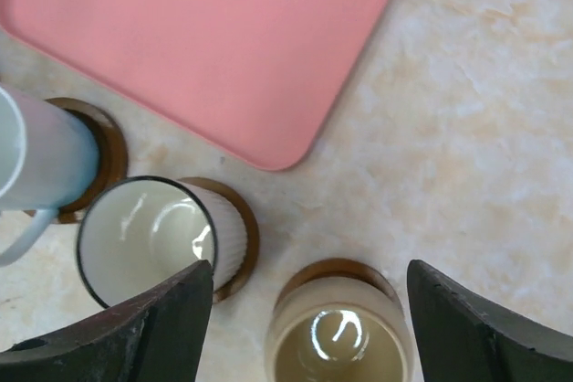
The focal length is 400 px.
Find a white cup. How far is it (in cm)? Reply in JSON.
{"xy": [39, 146], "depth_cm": 26.1}
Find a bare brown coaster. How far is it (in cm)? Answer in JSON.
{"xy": [251, 259], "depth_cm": 33.4}
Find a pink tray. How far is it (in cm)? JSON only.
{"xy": [233, 60], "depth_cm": 34.0}
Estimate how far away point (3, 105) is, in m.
0.288
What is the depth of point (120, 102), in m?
0.346
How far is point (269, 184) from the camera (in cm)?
34.0
